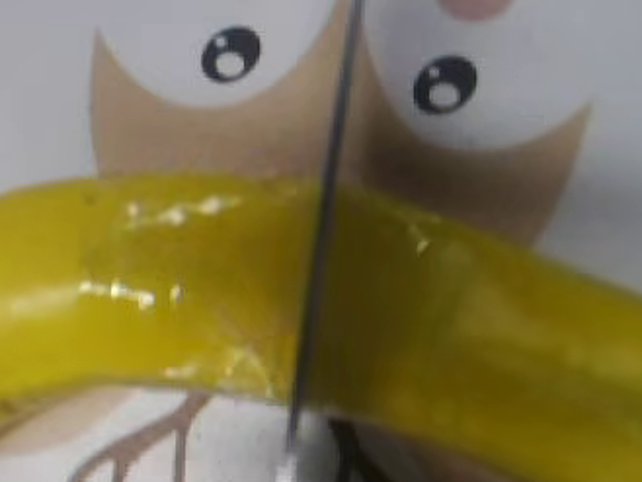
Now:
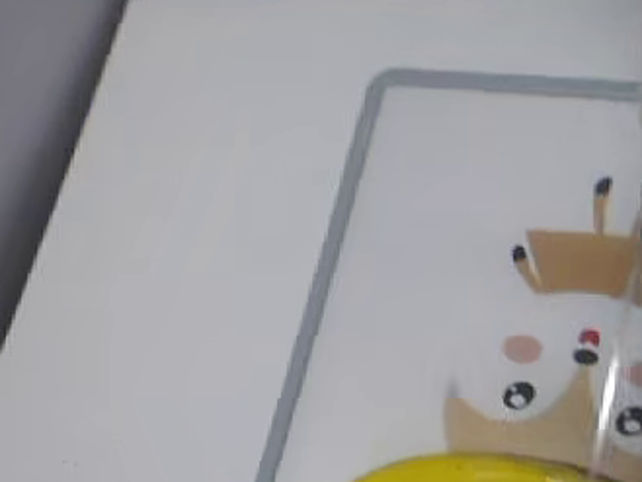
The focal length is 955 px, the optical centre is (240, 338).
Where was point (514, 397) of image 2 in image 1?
[222, 58]
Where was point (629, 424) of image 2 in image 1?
[437, 93]
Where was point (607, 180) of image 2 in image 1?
out of view
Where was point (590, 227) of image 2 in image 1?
out of view
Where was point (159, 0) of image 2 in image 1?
out of view
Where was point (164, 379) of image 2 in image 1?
out of view
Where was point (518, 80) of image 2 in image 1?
out of view
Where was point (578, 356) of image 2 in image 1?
out of view
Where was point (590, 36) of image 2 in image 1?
out of view
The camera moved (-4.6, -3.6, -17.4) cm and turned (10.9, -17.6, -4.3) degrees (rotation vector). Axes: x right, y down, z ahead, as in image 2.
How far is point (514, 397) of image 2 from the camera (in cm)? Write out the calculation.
Match in image 1: (222, 58)
Lens distortion: small
Without the rotation = (222, 58) rotated by (-10.9, 17.6, 4.3) degrees = (534, 251)
Shift in y = 251 − 397 = -146 px
Pixels from centre = 251 − 338 = -87 px
Depth = (focal length × move down − pixels from centre × move ahead) ÷ shift = (955 × (-3.6) − (-87) × (-17.4)) ÷ (-146) = (-3438 − 1513.8) ÷ (-146) = -4951.8 ÷ (-146) = 33.9 cm
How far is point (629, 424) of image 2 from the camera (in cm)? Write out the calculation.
Match in image 1: (437, 93)
Lens distortion: small
Without the rotation = (437, 93) rotated by (-10.9, 17.6, 4.3) degrees = (777, 291)
Shift in x = 777 − 629 = 148 px
Pixels from centre = 777 − 240 = 537 px
Depth = (focal length × move right − pixels from centre × move ahead) ÷ shift = (955 × (-4.6) − 537 × (-17.4)) ÷ 148 = (-4393 − (-9343.8)) ÷ 148 = 4950.8 ÷ 148 = 33.5 cm
